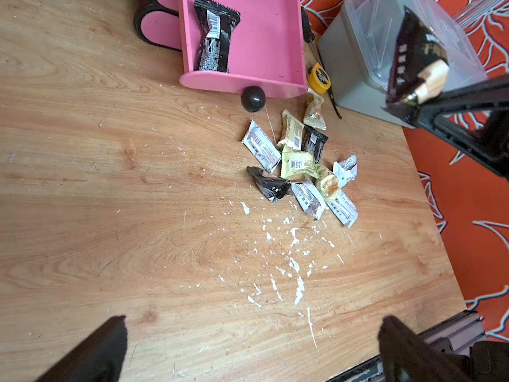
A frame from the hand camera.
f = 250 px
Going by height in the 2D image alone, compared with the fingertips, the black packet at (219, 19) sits higher.
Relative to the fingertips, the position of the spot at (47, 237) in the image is higher.
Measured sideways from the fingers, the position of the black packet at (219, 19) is 0.038m left.
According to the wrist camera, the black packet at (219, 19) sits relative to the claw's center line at 0.117m up.
